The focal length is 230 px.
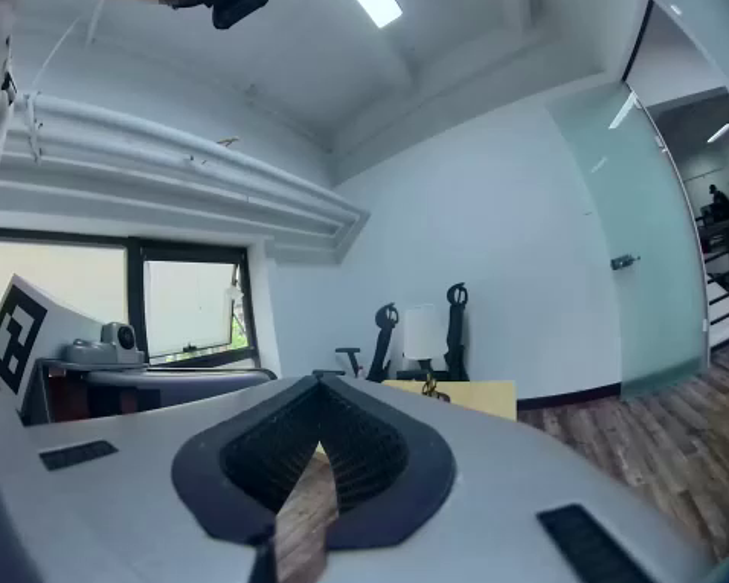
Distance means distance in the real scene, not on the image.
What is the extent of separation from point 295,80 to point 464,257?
7.595 feet

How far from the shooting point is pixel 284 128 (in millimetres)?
1995

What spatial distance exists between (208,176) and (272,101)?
1511mm

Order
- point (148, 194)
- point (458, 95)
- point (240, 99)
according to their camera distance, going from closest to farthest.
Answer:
point (148, 194), point (240, 99), point (458, 95)

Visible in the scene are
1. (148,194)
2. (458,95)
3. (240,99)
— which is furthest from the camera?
(458,95)

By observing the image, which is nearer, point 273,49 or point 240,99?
point 273,49

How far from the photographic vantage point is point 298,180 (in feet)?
4.62

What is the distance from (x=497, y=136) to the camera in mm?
1611

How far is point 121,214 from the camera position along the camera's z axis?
31.36 inches

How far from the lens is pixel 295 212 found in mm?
1874

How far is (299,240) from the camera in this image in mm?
2091

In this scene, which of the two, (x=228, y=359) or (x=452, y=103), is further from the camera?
(x=452, y=103)

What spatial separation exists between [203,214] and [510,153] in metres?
2.43

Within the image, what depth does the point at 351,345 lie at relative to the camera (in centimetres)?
251.3

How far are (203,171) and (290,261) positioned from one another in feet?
3.56

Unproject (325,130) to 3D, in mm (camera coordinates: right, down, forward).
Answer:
(-428, -2027, 2437)

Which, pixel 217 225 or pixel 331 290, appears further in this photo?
pixel 331 290

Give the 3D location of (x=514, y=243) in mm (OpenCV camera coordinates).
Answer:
(1191, -343, 1672)

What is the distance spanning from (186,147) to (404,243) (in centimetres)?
186.4

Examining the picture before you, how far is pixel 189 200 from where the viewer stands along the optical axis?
3.841ft

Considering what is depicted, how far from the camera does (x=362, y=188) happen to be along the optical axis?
92.15 inches

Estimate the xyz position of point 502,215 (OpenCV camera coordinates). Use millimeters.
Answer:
(1127, -569, 1696)

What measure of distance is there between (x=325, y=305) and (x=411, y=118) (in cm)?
215.3
